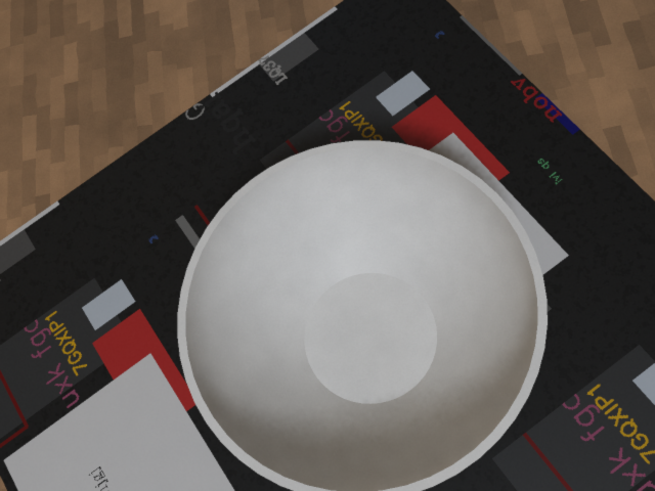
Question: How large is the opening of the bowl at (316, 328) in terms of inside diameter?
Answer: 17.4 cm

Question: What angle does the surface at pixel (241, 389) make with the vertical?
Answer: 37 degrees

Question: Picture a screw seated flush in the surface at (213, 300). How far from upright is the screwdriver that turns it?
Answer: 62 degrees

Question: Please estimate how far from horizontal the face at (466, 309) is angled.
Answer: 43 degrees

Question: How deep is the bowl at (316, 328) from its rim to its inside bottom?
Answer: 6.6 cm

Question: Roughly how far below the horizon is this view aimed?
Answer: 68 degrees

